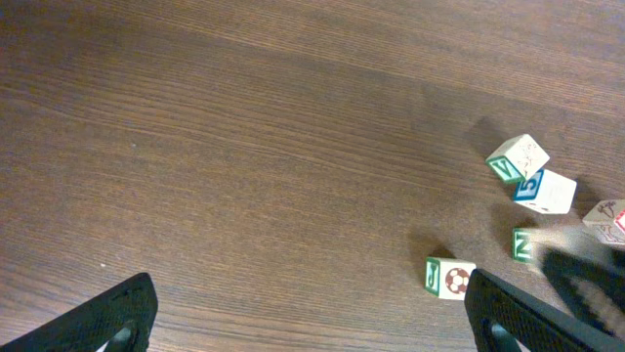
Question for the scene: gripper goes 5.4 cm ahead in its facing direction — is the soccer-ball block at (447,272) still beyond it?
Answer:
yes
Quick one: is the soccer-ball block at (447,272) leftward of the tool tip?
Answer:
no
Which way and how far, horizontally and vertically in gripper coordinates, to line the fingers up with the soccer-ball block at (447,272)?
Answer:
11.1 cm right, 11.2 cm down
